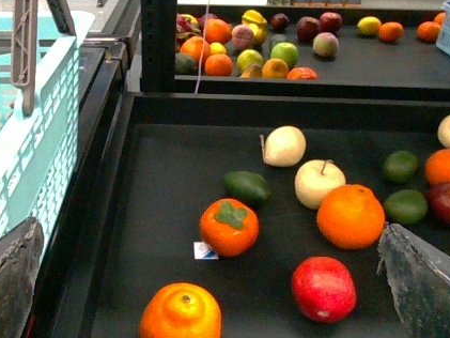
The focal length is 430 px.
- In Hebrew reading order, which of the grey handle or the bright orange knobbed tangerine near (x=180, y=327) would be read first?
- the bright orange knobbed tangerine
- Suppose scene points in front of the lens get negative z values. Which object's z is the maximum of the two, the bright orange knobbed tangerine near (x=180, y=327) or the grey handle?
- the grey handle
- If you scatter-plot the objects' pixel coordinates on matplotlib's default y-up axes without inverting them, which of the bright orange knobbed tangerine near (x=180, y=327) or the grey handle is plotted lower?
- the grey handle
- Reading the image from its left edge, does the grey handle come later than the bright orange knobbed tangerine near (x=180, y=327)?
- no
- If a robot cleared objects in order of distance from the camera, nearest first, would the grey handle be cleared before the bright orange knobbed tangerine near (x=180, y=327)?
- yes
